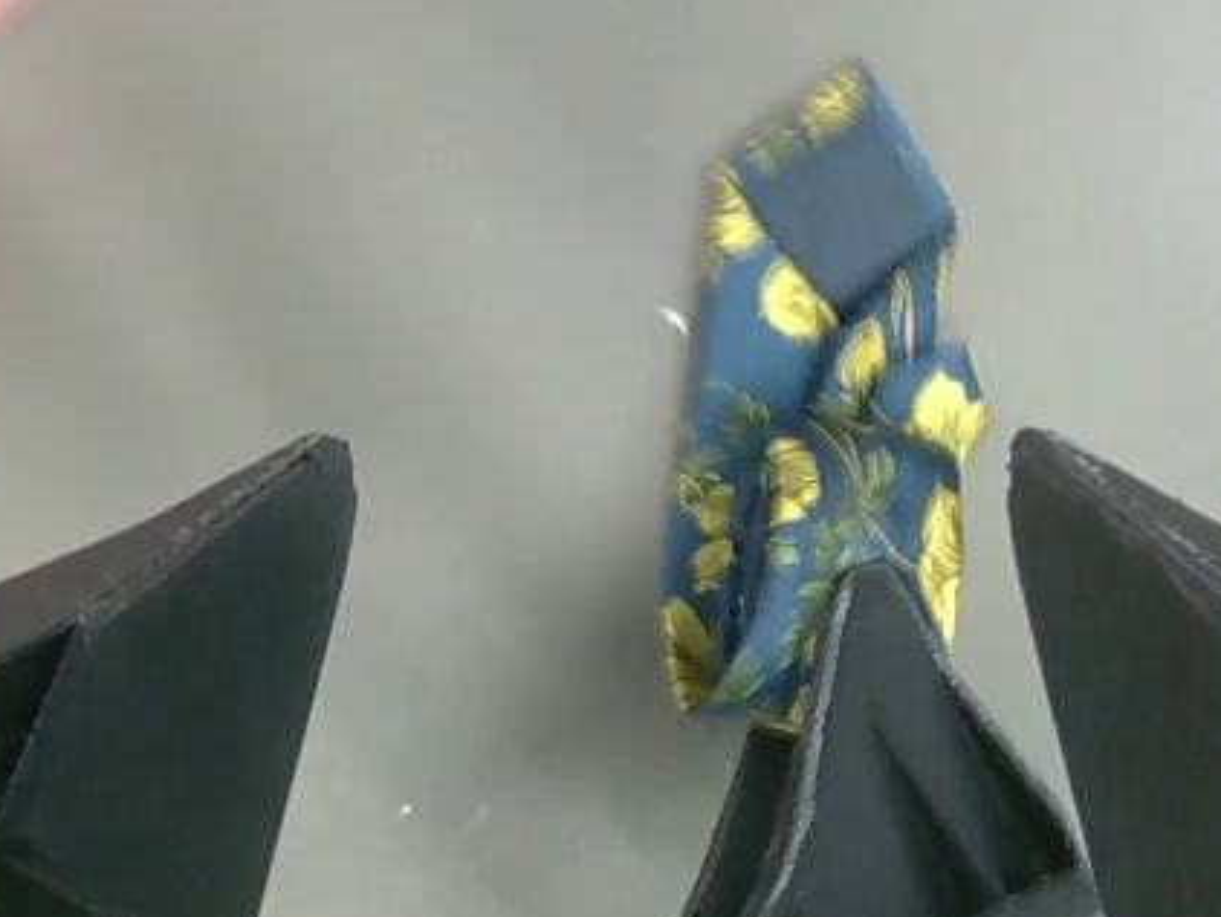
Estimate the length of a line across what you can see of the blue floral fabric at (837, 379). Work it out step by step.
Actual span: about 17.7 cm
Edge pixels: (792, 731), (876, 89)
Span in pixels = sqrt((876 - 792)^2 + (731 - 89)^2) = 647 px
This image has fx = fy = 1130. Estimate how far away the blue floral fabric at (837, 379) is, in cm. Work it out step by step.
Distance from the camera = focal length * actual span / span in pixels = 1130 * 17.7 / 647 = 30.9 cm
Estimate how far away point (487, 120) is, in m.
0.305
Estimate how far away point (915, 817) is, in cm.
24.4
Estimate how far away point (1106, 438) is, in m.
0.344
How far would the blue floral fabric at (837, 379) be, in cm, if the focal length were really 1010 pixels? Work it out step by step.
Distance from the camera = focal length * actual span / span in pixels = 1010 * 17.7 / 647 = 27.6 cm
